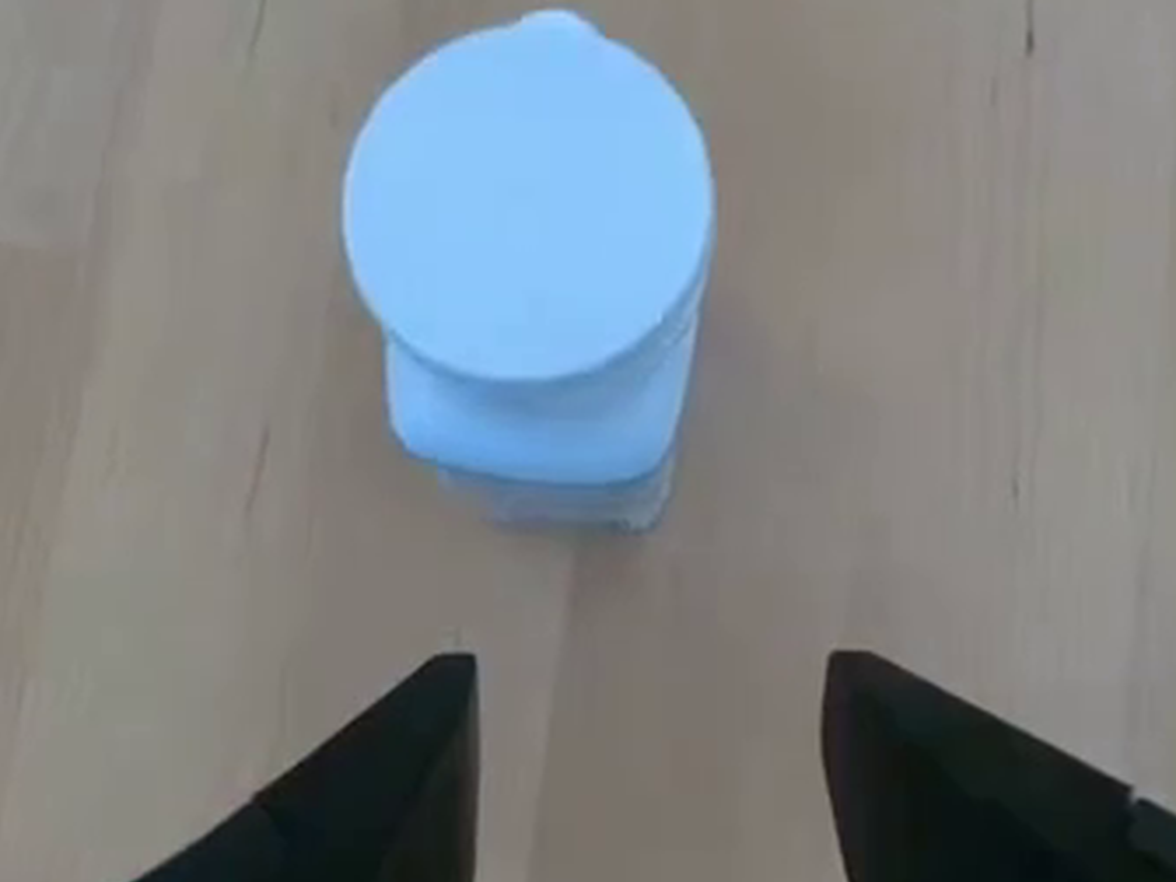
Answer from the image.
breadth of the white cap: 3.8 cm
